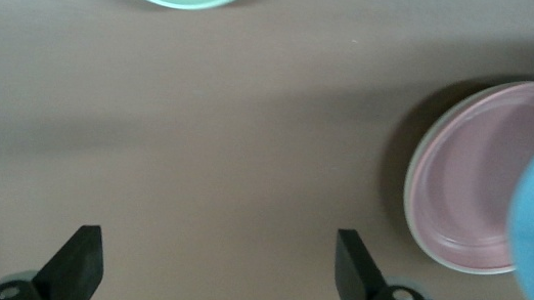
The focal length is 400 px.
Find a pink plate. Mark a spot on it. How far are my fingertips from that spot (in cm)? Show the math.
Where the fingertips would meet: at (219, 250), depth ≈ 16.4 cm
Pink plate: at (470, 162), depth ≈ 37.2 cm
Ahead = object depth - fingertip depth = 37.2 - 16.4 = 20.8 cm
Right of the fingertips ≈ 22.3 cm
Down from the fingertips ≈ -0.4 cm
Distance = √(ahead² + right² + down²) = √(20.8² + 22.3² + (-0.4)²) = 30.5 cm
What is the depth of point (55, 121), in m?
0.34
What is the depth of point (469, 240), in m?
0.39
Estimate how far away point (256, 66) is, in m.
0.34
